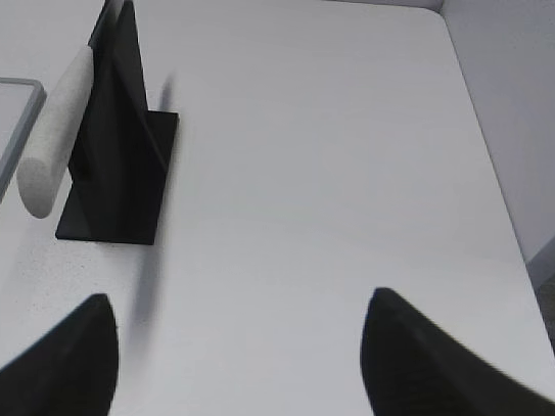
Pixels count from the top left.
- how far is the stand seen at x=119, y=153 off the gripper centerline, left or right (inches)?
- Left: 3.6 in
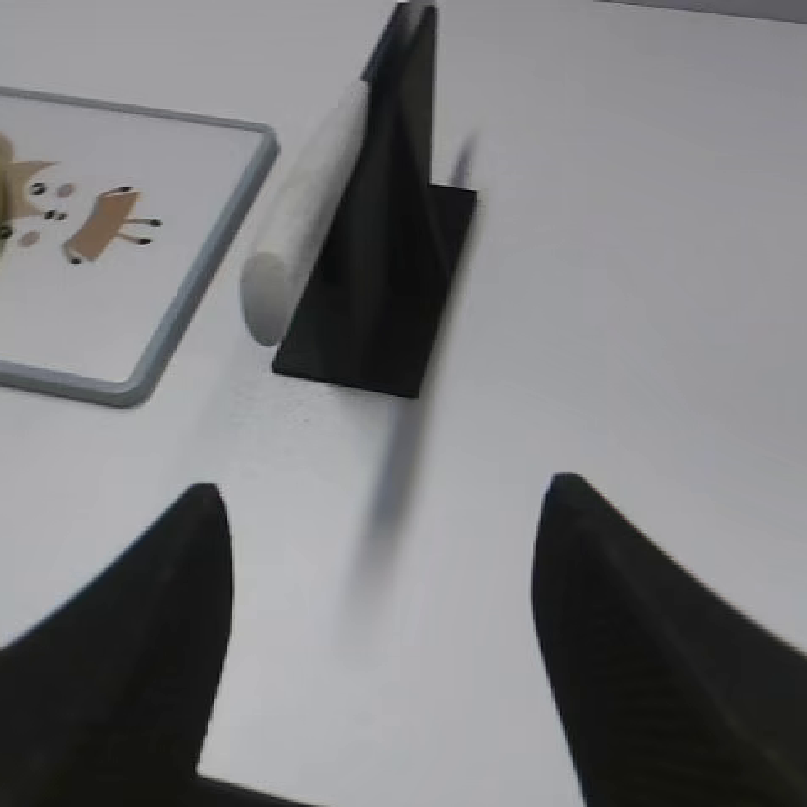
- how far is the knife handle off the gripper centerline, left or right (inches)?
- Left: 1.0 in
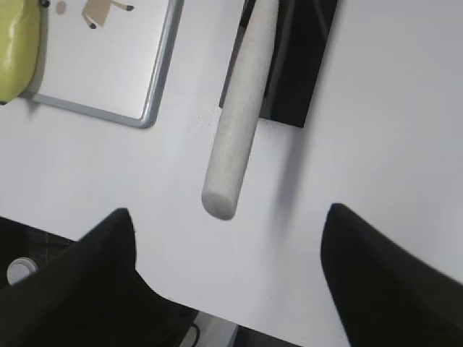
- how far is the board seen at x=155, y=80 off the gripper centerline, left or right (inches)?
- Left: 2.5 in
